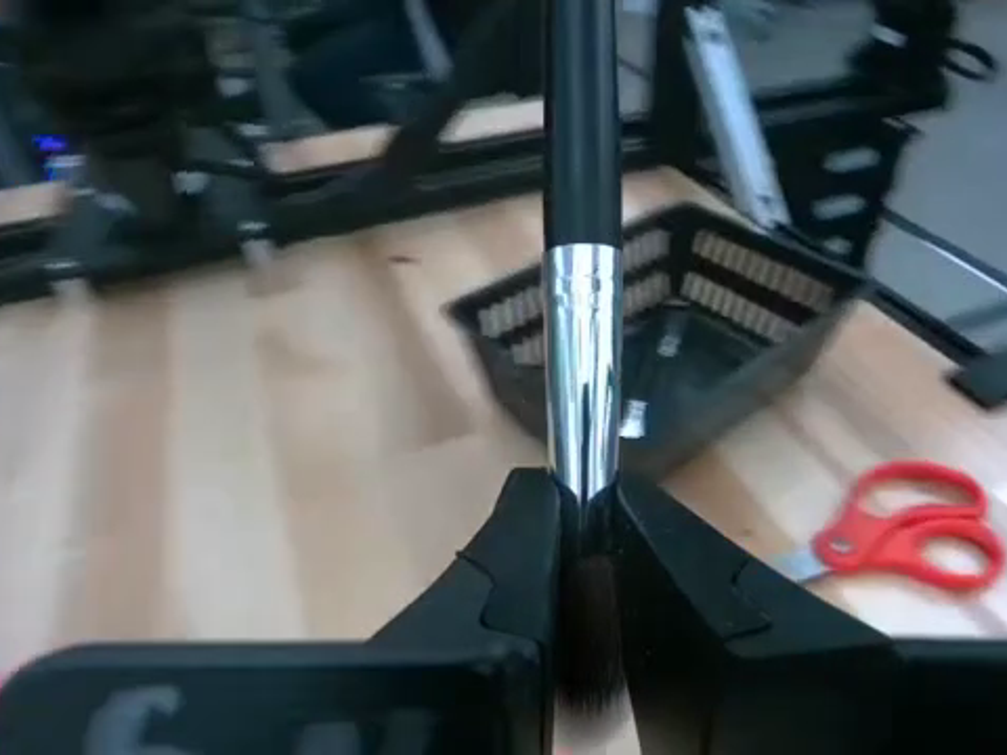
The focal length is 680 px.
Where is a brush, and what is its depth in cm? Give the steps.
Pixel: (580, 265)
Edge pixels: (546, 361), (619, 361)
Apparent size = 619 − 546 = 73 px
True size ≈ 1.0 cm
Depth = focal length × true size ÷ apparent size = 680 × 1.0 ÷ 73 = 9.3 cm
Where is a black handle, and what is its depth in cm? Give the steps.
Pixel: (580, 40)
Edge pixels: (546, 123), (619, 123)
Apparent size = 619 − 546 = 73 px
True size ≈ 1.0 cm
Depth = focal length × true size ÷ apparent size = 680 × 1.0 ÷ 73 = 9.3 cm
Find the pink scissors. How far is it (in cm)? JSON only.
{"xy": [869, 542], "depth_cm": 24.8}
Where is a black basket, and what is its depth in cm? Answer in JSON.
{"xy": [739, 296], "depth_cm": 34.5}
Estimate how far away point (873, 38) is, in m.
0.579
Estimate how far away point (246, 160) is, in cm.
44.4
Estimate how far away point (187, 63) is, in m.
0.369
